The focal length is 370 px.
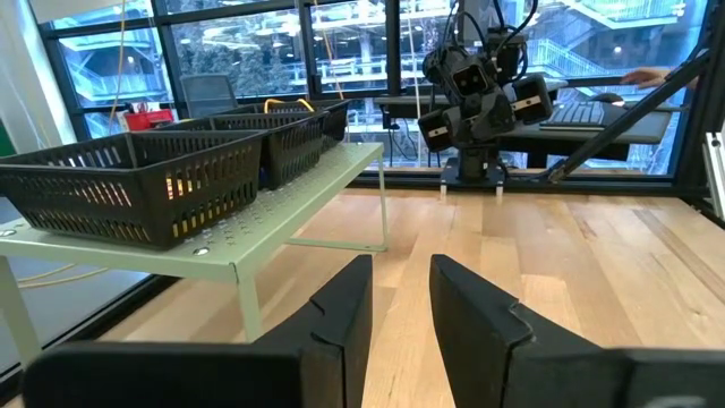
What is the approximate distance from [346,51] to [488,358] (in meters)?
3.62

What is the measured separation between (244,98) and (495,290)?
157.14 inches

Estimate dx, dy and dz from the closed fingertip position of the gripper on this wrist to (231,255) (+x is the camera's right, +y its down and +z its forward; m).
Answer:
(-0.086, 0.008, 0.096)

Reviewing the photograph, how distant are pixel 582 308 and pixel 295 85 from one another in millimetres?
3571

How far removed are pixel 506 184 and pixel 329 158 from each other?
0.43m

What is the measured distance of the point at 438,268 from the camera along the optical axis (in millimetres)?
95

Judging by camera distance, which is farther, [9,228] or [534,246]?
[534,246]

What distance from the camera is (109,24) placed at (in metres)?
3.68

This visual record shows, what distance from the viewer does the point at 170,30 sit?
362.4 centimetres

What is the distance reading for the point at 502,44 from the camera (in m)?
0.54

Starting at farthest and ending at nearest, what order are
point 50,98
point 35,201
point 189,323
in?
point 50,98, point 189,323, point 35,201

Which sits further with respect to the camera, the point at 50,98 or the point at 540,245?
the point at 50,98

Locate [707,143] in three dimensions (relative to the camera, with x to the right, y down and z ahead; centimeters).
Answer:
(54.6, -10.3, 58.0)

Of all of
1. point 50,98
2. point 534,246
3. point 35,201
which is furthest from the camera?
point 50,98

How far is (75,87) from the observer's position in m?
3.99

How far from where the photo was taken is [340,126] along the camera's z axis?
471 mm

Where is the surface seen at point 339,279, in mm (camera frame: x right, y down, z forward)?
(-6, 17, 86)

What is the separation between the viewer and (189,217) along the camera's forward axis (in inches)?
8.87

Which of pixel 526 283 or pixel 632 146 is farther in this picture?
pixel 632 146

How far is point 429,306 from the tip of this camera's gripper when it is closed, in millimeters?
306

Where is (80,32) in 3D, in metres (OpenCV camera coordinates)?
(-2.947, -1.812, 3.754)

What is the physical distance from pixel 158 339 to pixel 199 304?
0.206ft

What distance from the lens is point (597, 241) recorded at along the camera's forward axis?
1.656 ft

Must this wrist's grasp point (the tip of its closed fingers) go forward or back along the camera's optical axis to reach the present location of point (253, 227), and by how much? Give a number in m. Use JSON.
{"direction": "forward", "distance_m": 0.134}

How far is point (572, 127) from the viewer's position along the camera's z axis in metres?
0.87

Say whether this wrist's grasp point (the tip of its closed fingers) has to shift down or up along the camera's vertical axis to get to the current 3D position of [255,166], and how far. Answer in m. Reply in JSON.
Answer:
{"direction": "up", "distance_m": 0.050}

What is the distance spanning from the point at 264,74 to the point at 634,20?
3.19 metres
